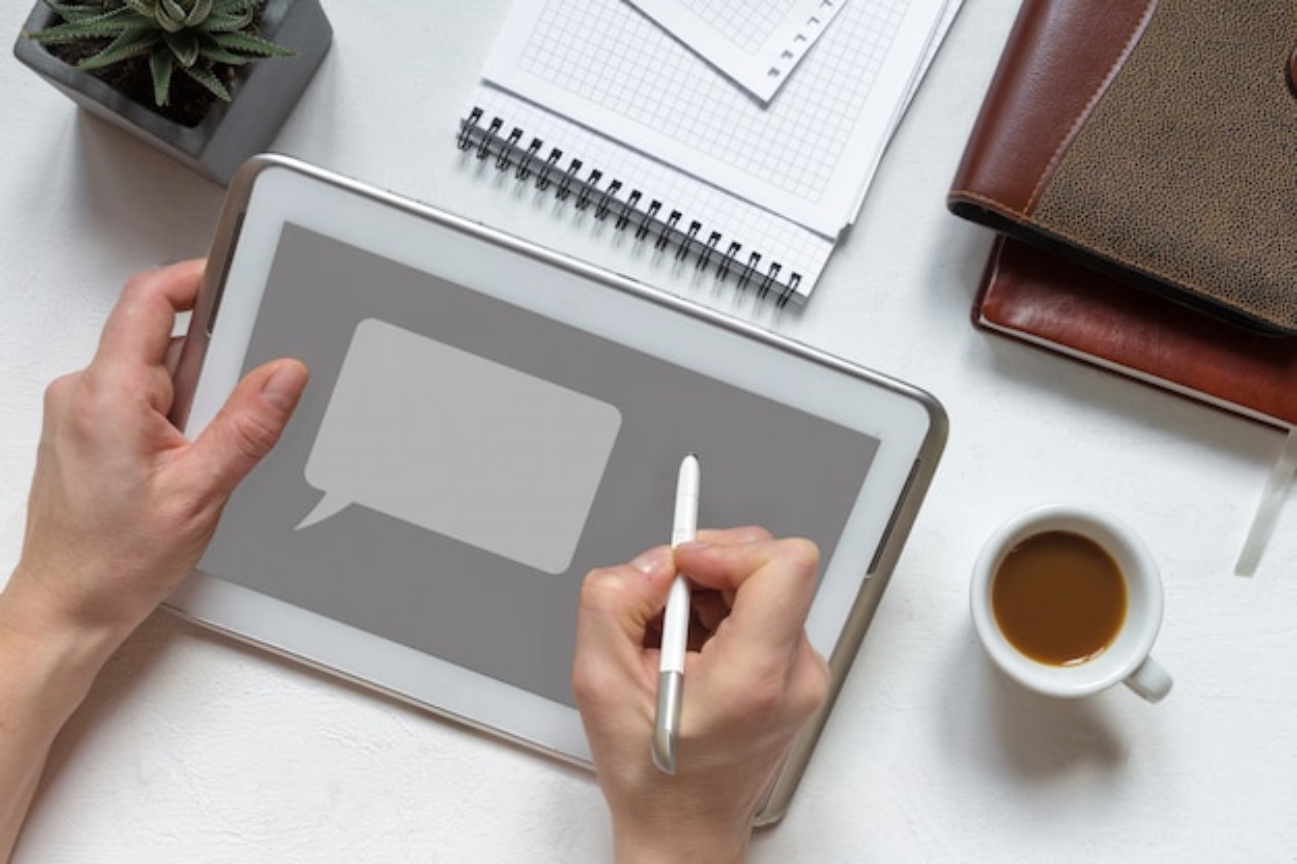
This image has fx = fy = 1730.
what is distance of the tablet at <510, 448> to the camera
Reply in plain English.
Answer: The distance from the camera to the tablet at <510, 448> is 639 mm.
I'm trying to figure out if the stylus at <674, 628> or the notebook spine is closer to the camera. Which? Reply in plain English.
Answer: In the comparison between the stylus at <674, 628> and the notebook spine, the closer to the camera is the stylus.
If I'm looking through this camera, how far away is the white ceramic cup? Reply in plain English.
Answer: The camera is separated from the white ceramic cup by 636 mm.
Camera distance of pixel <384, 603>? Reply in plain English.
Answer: The camera sees pixel <384, 603> at a depth of 652 mm.
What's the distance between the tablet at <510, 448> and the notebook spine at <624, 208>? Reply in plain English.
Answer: Measured in 3D, the distance from the tablet at <510, 448> to the notebook spine at <624, 208> is 104 mm.
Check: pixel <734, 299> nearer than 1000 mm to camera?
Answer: yes
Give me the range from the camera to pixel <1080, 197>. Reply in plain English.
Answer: The range from the camera to pixel <1080, 197> is 632 mm.
